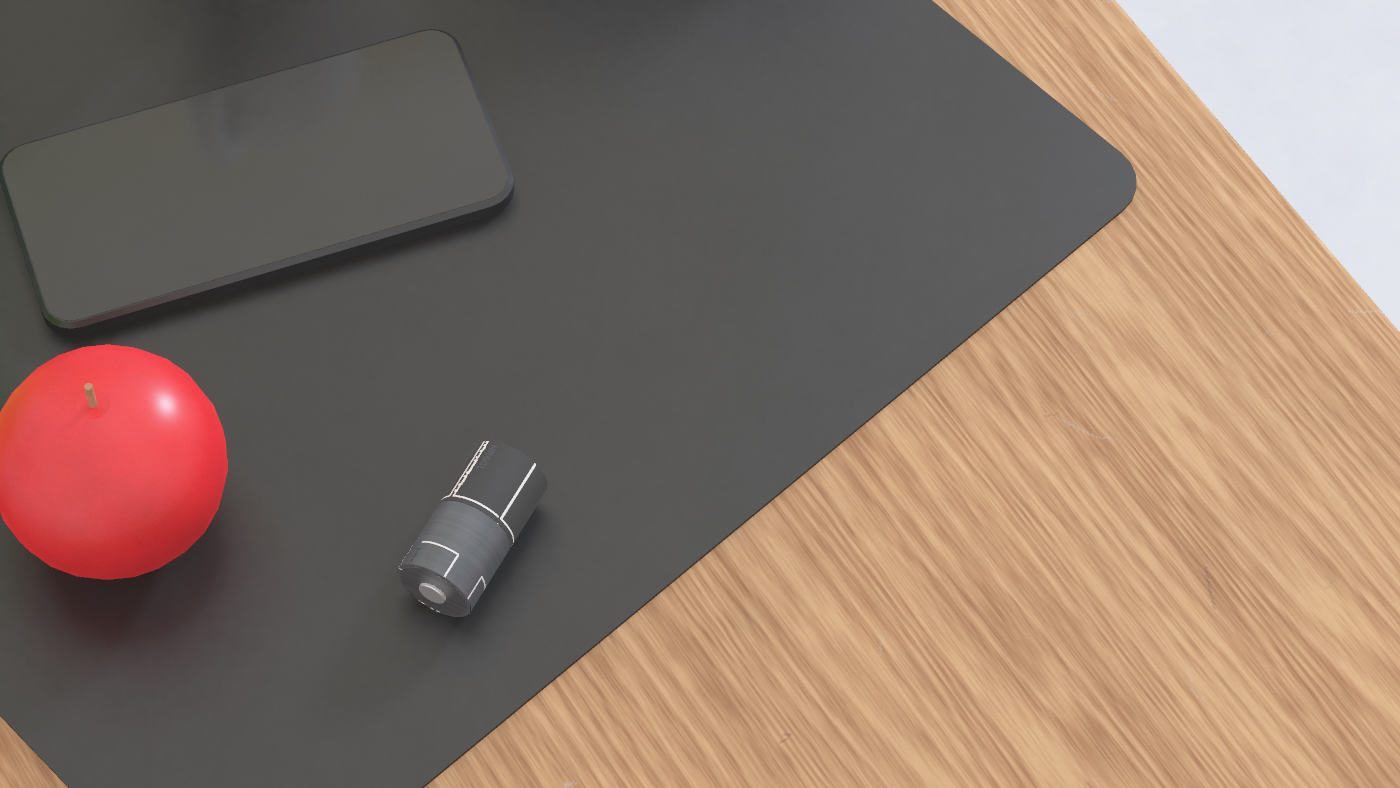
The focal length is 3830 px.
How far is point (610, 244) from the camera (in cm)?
126.0
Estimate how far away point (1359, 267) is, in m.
2.377
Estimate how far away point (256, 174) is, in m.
1.266
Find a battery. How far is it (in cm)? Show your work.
Location: (472, 529)
Opposite edges: (424, 604), (521, 453)
Size in pixels = √((521 - 424)² + (604 - 453)²) = 179 px
Actual size ≈ 5.5 cm
Distance from the camera = focal length · actual size / size in pixels = 3830 · 5.5 / 179 = 117.7 cm
